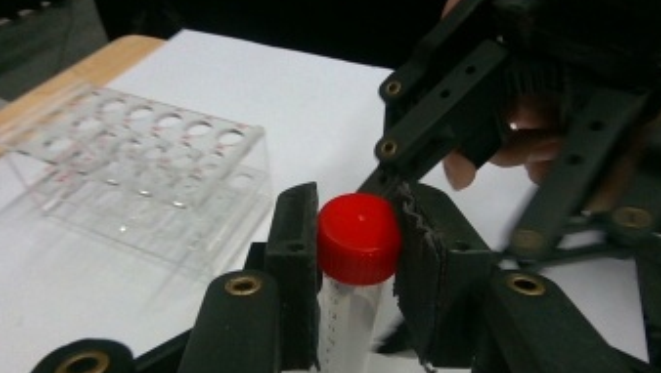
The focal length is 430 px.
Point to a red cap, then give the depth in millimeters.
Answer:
[358, 237], 90 millimeters

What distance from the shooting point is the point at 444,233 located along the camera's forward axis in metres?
0.078

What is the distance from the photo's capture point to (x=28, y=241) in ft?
0.961

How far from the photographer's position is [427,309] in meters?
0.080

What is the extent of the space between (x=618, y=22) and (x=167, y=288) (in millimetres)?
262

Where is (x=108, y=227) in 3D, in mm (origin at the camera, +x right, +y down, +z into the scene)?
(-161, 30, 302)

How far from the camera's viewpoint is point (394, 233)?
9.3cm

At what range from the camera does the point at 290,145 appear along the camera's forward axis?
380 mm

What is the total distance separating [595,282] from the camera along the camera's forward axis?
0.280 m

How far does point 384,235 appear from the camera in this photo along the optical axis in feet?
0.302

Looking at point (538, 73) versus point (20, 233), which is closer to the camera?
point (538, 73)

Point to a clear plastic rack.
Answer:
(139, 166)

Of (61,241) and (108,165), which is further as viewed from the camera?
(61,241)

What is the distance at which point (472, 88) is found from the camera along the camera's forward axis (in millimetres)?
139

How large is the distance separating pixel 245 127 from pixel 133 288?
127 mm

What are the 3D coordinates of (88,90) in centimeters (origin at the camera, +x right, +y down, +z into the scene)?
(-17.5, -6.9, 30.5)

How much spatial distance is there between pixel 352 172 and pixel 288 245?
0.921 feet

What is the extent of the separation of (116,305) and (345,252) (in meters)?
0.229

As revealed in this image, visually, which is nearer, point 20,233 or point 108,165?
point 108,165
